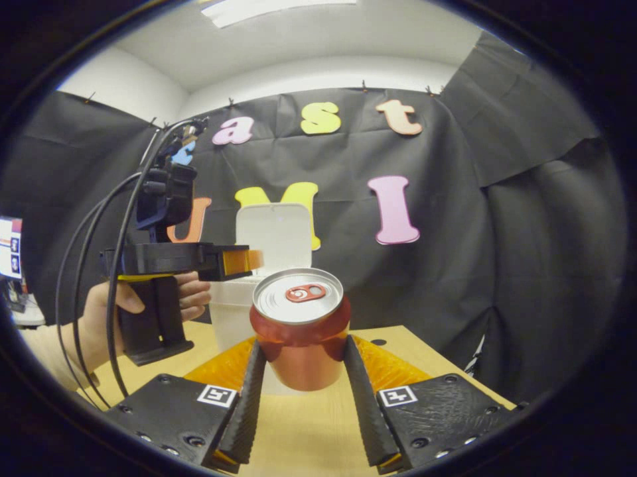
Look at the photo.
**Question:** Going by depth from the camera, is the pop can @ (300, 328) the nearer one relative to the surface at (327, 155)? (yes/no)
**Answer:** yes

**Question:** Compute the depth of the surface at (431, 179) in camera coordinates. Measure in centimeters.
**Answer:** Roughly 73.5 cm from the viewpoint.

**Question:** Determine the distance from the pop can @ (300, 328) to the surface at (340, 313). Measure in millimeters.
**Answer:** Somewhere around 24 mm.

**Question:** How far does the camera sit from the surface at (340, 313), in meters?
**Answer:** Depth: 0.108 m.

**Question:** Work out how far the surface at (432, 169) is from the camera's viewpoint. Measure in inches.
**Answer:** The camera is 28.9 in from the surface at (432, 169).

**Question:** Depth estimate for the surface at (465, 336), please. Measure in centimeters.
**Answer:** Somewhere near 64.9 cm.

